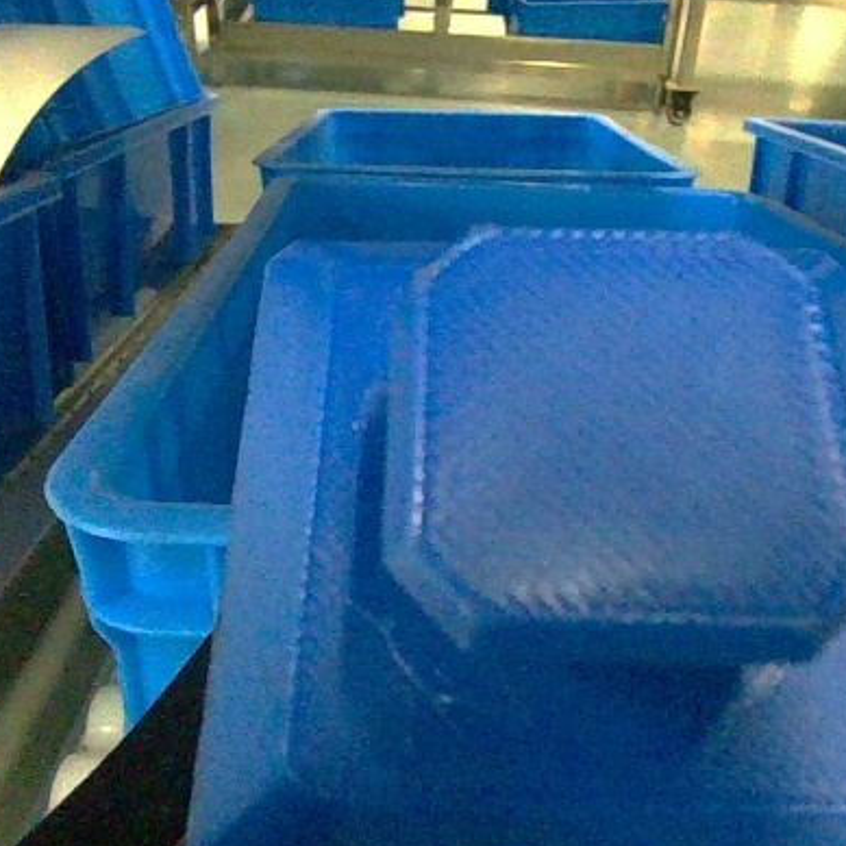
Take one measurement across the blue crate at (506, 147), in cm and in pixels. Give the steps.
True span ≈ 32.8 cm
Edges: (273, 146), (657, 149)
Span in the image = sqrt((657 - 273)^2 + (149 - 146)^2) = 384 px
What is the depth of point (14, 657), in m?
0.378
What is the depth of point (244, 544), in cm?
6.7
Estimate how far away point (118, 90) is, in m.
0.712
